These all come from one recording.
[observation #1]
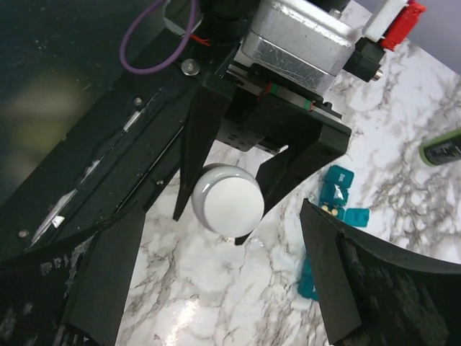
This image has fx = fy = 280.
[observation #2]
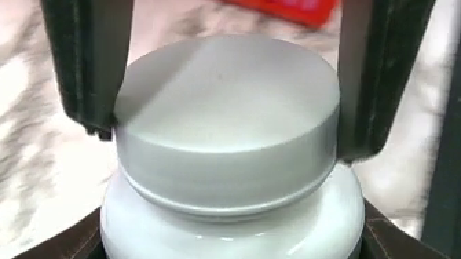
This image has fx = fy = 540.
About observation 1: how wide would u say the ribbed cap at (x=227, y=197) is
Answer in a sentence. It's about 0.050 meters across.
